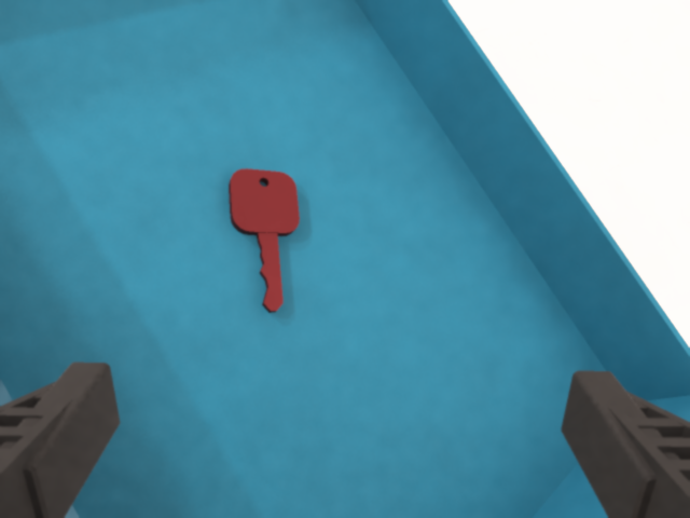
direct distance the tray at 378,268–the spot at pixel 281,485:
9 centimetres
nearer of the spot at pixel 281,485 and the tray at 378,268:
The spot at pixel 281,485
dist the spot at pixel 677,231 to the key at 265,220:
26 centimetres
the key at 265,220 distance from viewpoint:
21 centimetres
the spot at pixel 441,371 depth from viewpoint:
22 centimetres
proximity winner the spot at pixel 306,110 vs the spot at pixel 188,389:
The spot at pixel 188,389
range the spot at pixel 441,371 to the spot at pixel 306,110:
13 centimetres
